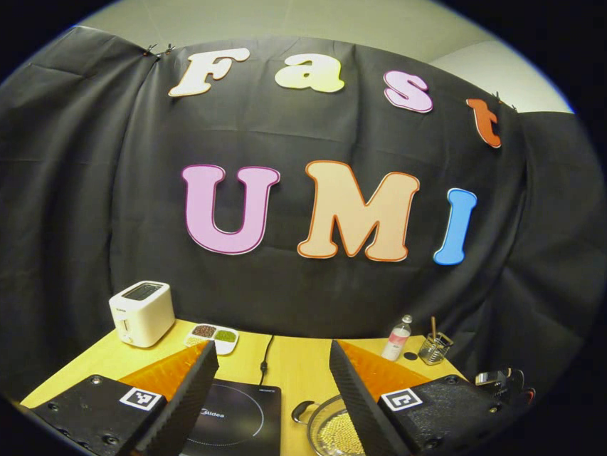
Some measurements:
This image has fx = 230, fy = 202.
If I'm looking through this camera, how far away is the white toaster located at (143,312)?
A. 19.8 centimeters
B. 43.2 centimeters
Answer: B
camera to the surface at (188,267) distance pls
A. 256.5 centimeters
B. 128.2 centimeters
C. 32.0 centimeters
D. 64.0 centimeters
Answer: D
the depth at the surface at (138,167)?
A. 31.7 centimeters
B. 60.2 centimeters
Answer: B
